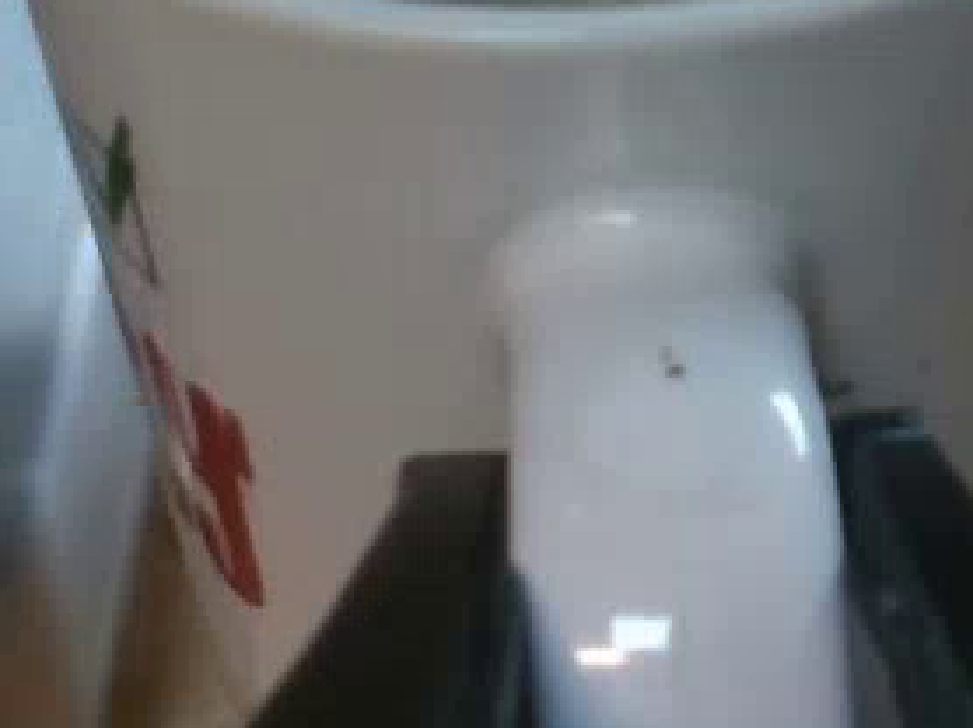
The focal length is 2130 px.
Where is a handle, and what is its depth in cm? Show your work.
Pixel: (670, 460)
Edges: (509, 561), (844, 544)
Apparent span = sqrt((844 - 509)^2 + (561 - 544)^2) = 335 px
Actual span ≈ 1.5 cm
Distance = focal length * actual span / apparent span = 2130 * 1.5 / 335 = 9.5 cm
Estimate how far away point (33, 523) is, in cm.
21.8
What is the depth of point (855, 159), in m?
0.127
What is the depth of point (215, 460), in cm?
14.9
